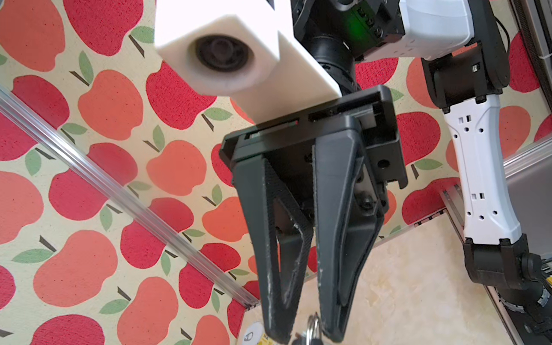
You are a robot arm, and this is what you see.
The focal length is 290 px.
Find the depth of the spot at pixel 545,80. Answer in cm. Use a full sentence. The spot at pixel 545,80 has a depth from the camera of 53.9 centimetres.
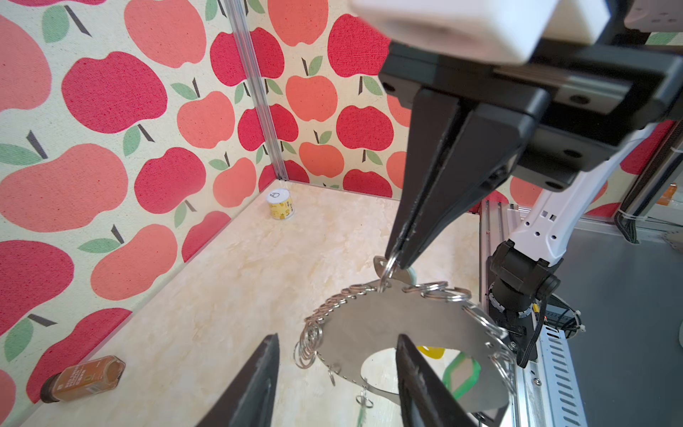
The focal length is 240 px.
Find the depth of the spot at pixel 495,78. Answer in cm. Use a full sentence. The spot at pixel 495,78 has a depth from the camera of 9.3 centimetres.
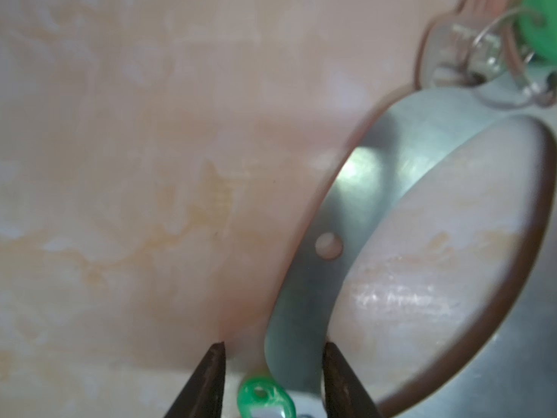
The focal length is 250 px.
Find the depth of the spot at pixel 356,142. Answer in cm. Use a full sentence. The spot at pixel 356,142 has a depth from the camera of 8.1 centimetres.
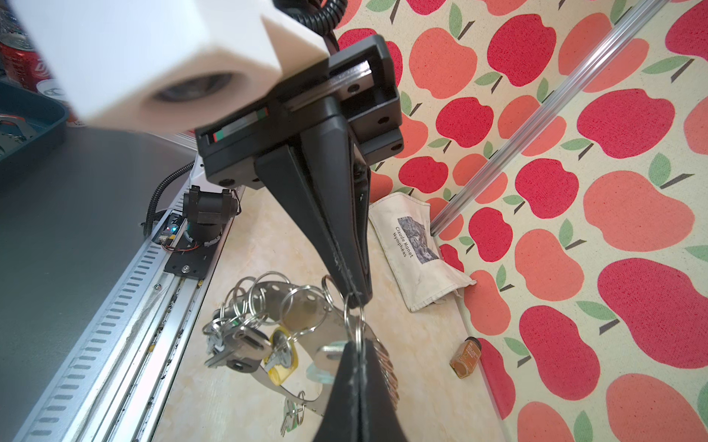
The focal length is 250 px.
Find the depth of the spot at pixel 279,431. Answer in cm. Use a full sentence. The spot at pixel 279,431 has a depth from the camera of 41.8 centimetres.
